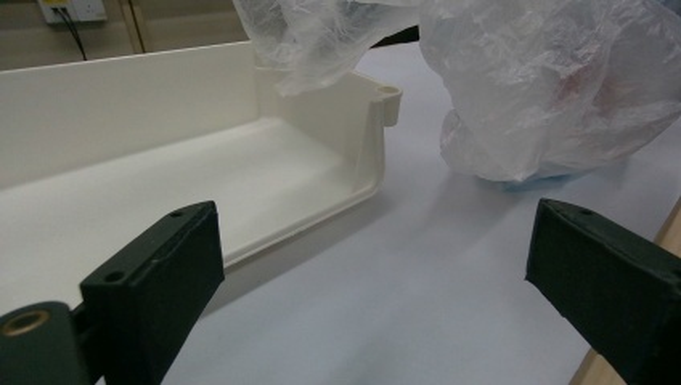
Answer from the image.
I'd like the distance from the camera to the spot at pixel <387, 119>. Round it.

approximately 25 cm

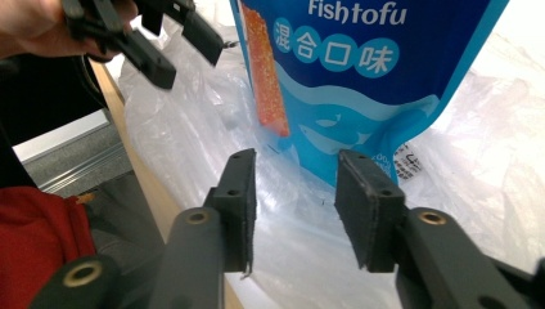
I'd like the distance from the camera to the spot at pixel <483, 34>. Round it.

approximately 9 cm

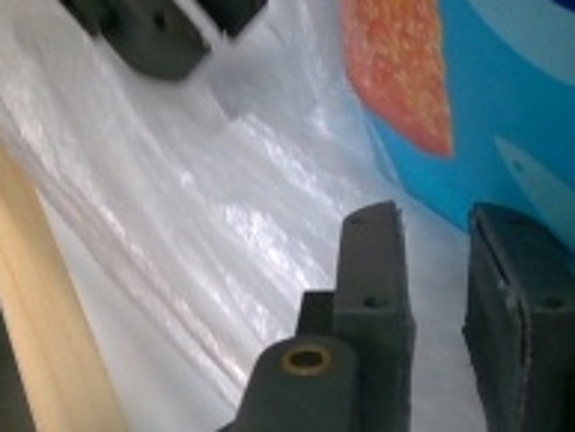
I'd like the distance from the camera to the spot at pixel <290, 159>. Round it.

approximately 17 cm

